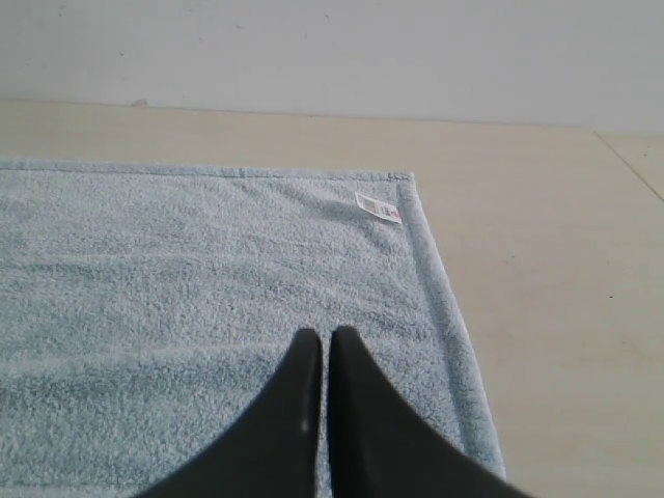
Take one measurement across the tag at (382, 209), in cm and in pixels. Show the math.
True size ≈ 4.5 cm
Edges: (356, 200), (399, 216)
Size in pixels = √((399 - 356)² + (216 - 200)²) = 46 px
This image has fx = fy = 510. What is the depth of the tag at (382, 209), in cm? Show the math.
Distance from the camera = focal length × true size / size in pixels = 510 × 4.5 / 46 = 49.9 cm
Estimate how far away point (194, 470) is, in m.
0.064
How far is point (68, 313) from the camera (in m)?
0.351
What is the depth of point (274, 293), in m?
0.380
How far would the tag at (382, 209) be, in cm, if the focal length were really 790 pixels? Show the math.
Distance from the camera = focal length × true size / size in pixels = 790 × 4.5 / 46 = 77.3 cm
